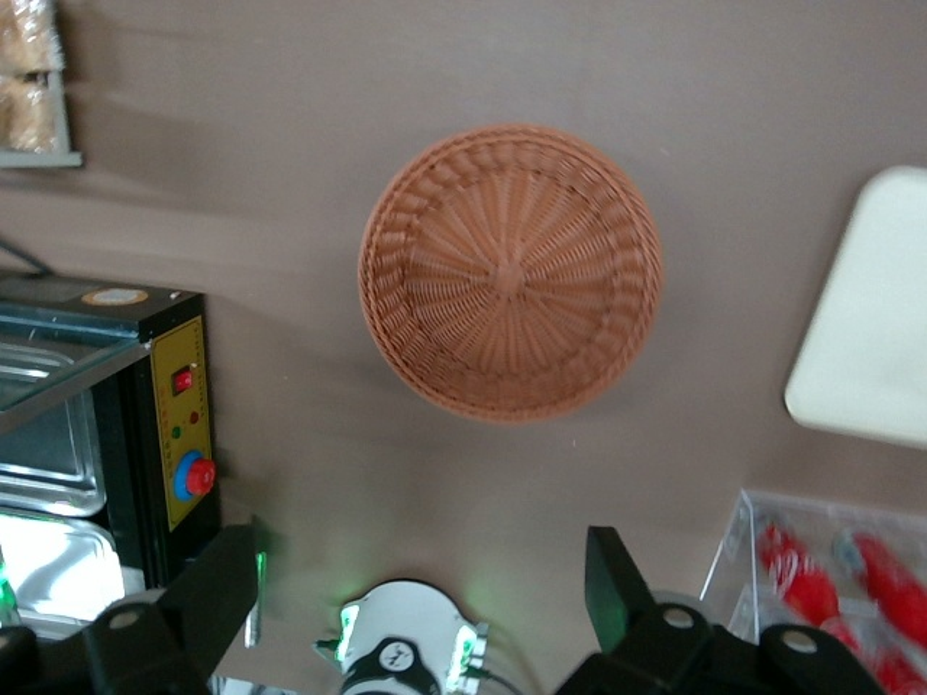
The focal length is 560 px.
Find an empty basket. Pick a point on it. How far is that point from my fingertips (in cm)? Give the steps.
Where the fingertips would meet: at (425, 535), depth ≈ 16.3 cm
Empty basket: at (510, 272), depth ≈ 58.7 cm
Forward = object depth - fingertip depth = 58.7 - 16.3 = 42.4 cm
Right of the fingertips ≈ 5.7 cm
Down from the fingertips ≈ -13.8 cm
Total distance = sqrt(forward^2 + right^2 + down^2) = sqrt(42.4^2 + 5.7^2 + (-13.8)^2) = 45.0 cm
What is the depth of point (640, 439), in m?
0.650
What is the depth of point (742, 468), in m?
0.649
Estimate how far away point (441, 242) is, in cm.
58.5
